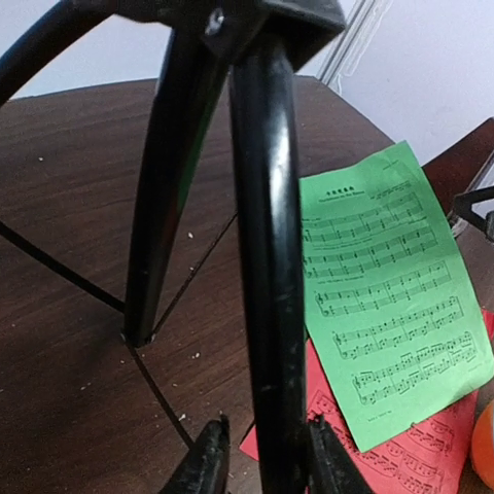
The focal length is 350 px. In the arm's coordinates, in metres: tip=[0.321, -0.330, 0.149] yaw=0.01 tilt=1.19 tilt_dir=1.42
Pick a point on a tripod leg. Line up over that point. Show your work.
Tripod leg: pixel (261, 79)
Going straight down, the gripper lands at: (266, 433)
Error right in the picture ≈ -0.031 m
Error up in the picture ≈ 0.038 m
Picture right, in the arm's axes = (cos(yaw), sin(yaw)) = (cos(0.01), sin(0.01)) = (1.000, 0.010)
Picture up, in the arm's axes = (-sin(yaw), cos(yaw)) = (-0.010, 1.000)
Move = error right × picture right + error up × picture up = -0.031 × (1.000, 0.010) + 0.038 × (-0.010, 1.000) = (-0.031, 0.038) m
New position = tip + move = (0.321, -0.330) + (-0.031, 0.038) = (0.290, -0.292) m
Distance to move = √((-0.031)² + 0.038²) = 0.049 m
Lined up before moving (within 0.02 m)? 0.049 ≥ 0.02, so no
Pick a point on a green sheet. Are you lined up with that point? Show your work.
Green sheet: pixel (396, 328)
Going straight down, the gripper lands at: (266, 433)
Error right in the picture ≈ 0.186 m
Error up in the picture ≈ 0.137 m
Picture right, in the arm's axes = (cos(yaw), sin(yaw)) = (cos(0.01), sin(0.01)) = (1.000, 0.010)
Picture up, in the arm's axes = (-sin(yaw), cos(yaw)) = (-0.010, 1.000)
Move = error right × picture right + error up × picture up = 0.186 × (1.000, 0.010) + 0.137 × (-0.010, 1.000) = (0.185, 0.139) m
New position = tip + move = (0.321, -0.330) + (0.185, 0.139) = (0.506, -0.191) m
Distance to move = √(0.185² + 0.139²) = 0.231 m
Lined up (within 0.02 m)? 0.231 ≥ 0.02, so no
